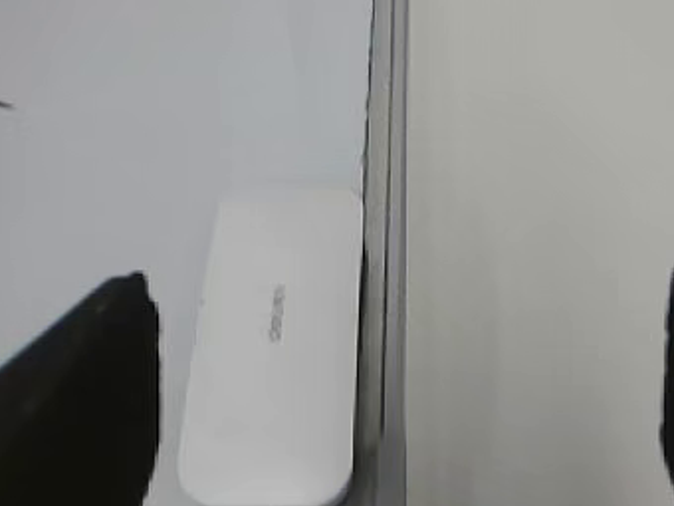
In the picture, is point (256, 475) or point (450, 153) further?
point (450, 153)

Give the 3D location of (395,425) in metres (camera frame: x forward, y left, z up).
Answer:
(0.377, -0.022, -0.064)

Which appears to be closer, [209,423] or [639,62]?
[209,423]

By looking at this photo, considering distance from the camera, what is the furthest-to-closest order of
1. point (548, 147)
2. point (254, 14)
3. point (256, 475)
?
1. point (254, 14)
2. point (548, 147)
3. point (256, 475)

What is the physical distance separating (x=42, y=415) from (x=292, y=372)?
0.279 meters

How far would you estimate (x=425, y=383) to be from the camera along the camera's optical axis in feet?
1.286

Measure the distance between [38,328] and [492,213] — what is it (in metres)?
0.196

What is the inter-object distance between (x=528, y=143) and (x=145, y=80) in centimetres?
19.1

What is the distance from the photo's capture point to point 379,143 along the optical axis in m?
0.450

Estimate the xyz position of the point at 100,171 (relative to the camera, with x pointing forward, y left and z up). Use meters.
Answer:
(0.456, 0.108, 0.038)

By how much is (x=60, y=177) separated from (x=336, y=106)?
0.130m

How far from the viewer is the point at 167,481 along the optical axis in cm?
37.4

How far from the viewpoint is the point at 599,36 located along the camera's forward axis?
0.487 m

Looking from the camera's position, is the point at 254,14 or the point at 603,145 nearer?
the point at 603,145

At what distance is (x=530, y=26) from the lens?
49.4 centimetres

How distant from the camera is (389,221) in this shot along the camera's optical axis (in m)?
0.426

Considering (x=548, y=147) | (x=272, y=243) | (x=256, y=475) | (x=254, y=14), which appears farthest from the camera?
(x=254, y=14)

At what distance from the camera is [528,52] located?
485 millimetres

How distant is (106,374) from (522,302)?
1.047 feet

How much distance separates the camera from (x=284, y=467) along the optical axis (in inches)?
13.80

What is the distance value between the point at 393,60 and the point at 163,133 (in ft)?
0.388

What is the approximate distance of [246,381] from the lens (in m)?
0.366

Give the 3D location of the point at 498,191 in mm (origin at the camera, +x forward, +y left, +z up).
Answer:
(439, -73, 28)
